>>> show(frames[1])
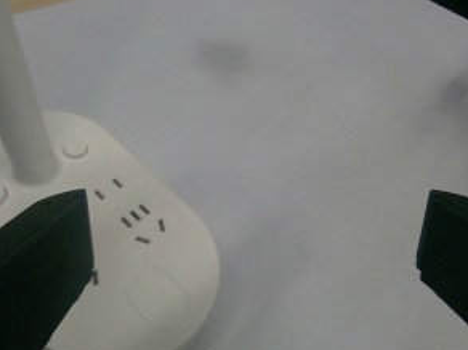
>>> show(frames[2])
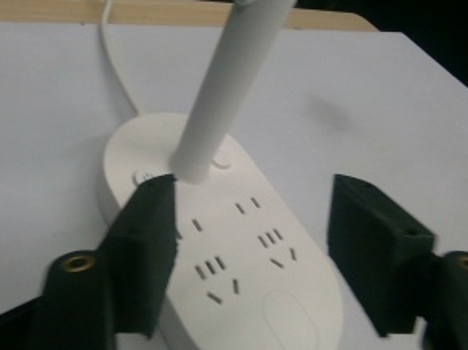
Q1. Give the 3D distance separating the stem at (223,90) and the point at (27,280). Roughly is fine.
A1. 13 centimeters.

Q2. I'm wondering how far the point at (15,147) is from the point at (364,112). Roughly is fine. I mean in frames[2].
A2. 35 centimeters.

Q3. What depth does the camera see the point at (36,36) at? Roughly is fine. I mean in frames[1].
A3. 31 centimeters.

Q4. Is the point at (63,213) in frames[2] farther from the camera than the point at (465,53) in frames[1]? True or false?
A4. False.

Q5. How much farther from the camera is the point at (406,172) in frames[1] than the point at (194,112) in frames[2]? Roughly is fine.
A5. 14 centimeters.

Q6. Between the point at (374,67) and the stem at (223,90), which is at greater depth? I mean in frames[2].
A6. The point at (374,67).

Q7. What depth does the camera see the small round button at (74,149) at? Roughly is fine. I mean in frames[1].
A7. 21 centimeters.

